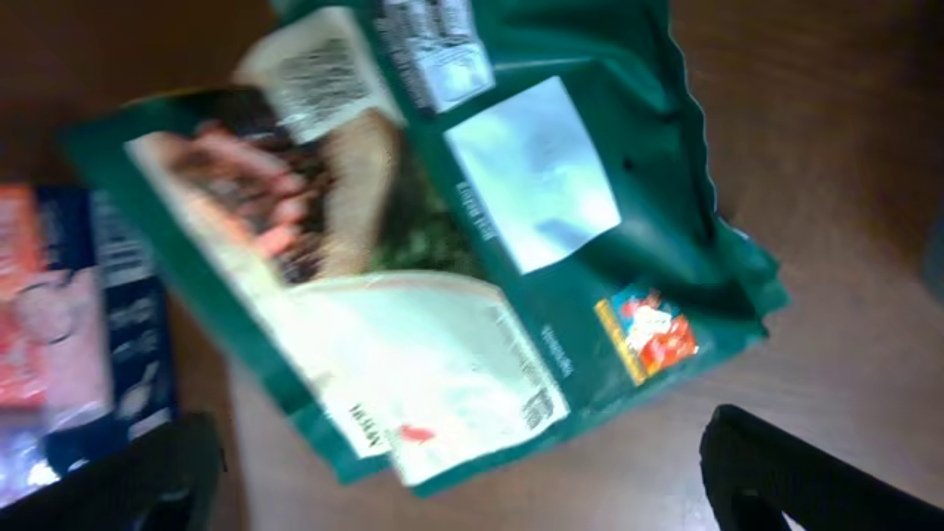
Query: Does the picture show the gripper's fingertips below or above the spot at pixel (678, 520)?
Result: In the picture, the gripper's fingertips are above the spot at pixel (678, 520).
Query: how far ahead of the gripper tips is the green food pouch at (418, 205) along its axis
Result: Still 0.090 meters.
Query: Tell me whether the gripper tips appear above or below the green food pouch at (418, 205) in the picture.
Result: In the picture, the gripper tips are below the green food pouch at (418, 205).
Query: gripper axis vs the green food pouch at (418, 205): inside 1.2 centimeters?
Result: no
